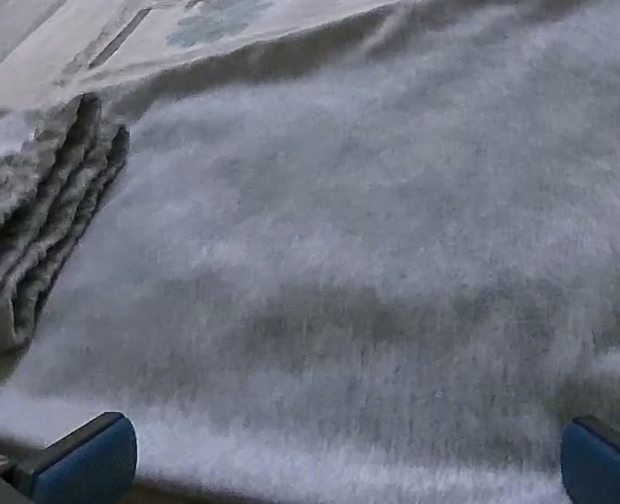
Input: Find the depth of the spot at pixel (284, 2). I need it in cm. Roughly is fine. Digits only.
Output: 37
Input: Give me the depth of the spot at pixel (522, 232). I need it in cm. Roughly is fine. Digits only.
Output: 19
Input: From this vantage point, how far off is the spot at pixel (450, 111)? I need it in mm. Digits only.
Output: 236
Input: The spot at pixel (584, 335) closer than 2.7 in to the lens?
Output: No
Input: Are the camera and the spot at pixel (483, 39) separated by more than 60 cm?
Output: No
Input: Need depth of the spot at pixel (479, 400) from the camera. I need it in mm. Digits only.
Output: 156
